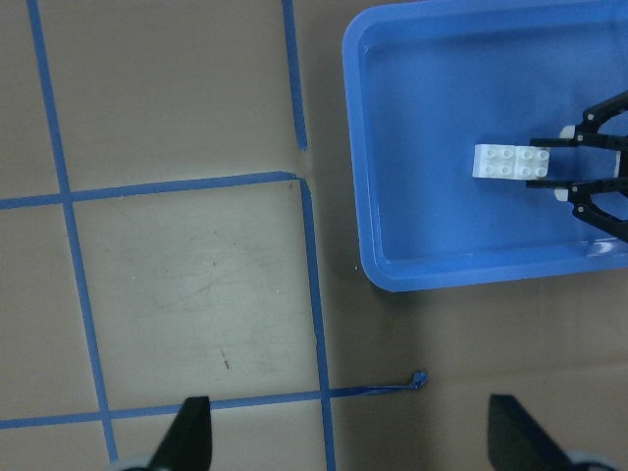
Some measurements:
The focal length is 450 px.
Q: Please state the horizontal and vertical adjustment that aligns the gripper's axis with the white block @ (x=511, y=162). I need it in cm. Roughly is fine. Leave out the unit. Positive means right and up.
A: 18, 10
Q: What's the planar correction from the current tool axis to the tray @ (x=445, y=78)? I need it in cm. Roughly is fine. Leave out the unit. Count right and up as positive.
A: 11, 18
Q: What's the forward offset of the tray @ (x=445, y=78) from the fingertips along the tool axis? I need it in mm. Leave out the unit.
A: 307
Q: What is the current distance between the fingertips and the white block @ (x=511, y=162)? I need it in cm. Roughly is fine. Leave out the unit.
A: 36
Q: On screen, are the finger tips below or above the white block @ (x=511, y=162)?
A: below
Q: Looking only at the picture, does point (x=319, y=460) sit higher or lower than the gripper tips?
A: lower
